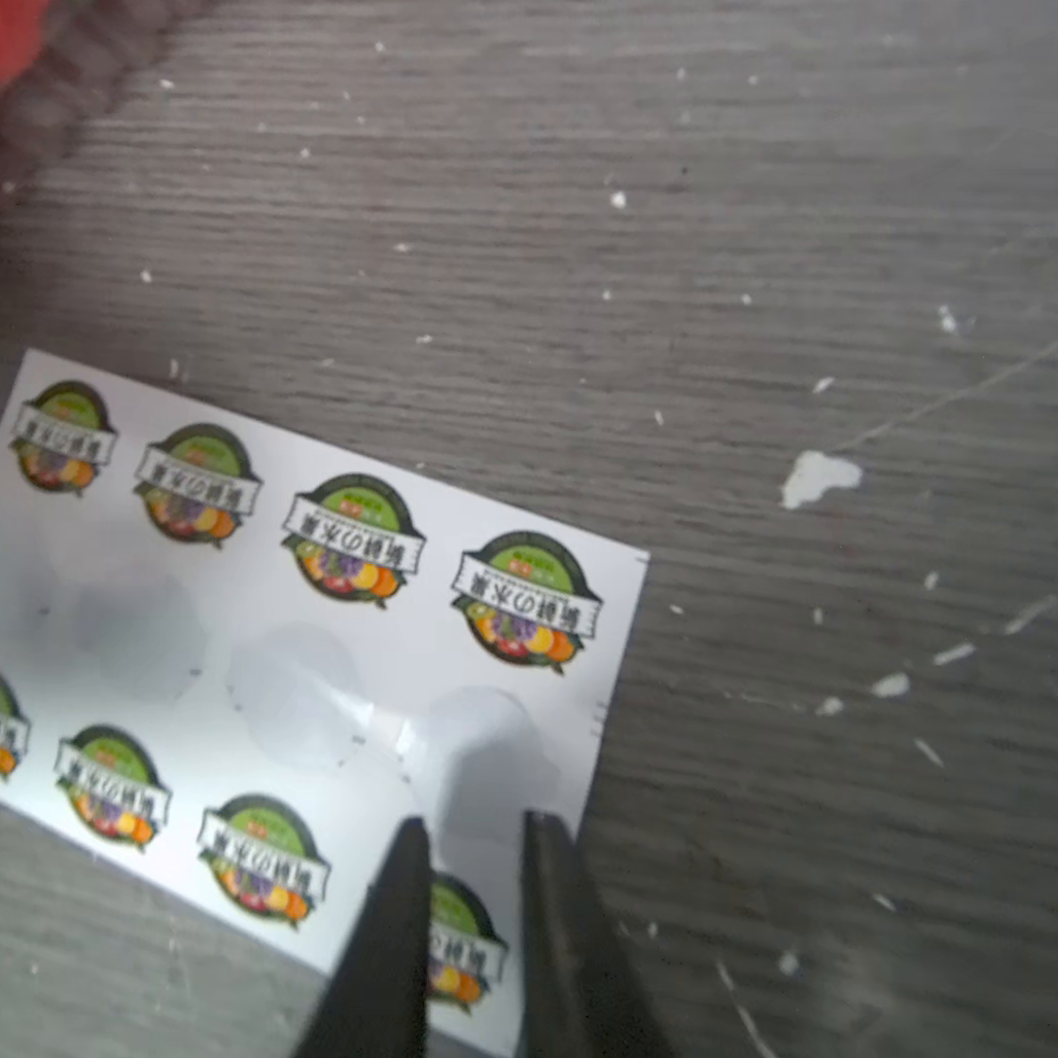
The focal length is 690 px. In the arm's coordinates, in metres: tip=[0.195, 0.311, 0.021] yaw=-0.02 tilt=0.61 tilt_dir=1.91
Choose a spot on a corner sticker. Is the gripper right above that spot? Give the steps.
Corner sticker: at (459, 947)
Where the gripper would land: (508, 825)
Gap right in the picture ≈ -0.008 m
Gap up in the picture ≈ -0.017 m
Picture right, in the arm's axes = (cos(yaw), sin(yaw)) = (cos(-0.02), sin(-0.02)) = (1.000, -0.020)
Picture up, in the arm's axes = (-sin(yaw), cos(yaw)) = (0.020, 1.000)
Move = gap right * picture right + gap up * picture up = -0.008 * (1.000, -0.020) + (-0.017) * (0.020, 1.000) = (-0.008, -0.017) m
Target = tip + move = (0.195, 0.311) + (-0.008, -0.017) = (0.187, 0.294) m
Length of the move = sqrt((-0.008)^2 + (-0.017)^2) = 0.019 m
Lined up (within 0.02 m)? 0.019 < 0.02, so yes
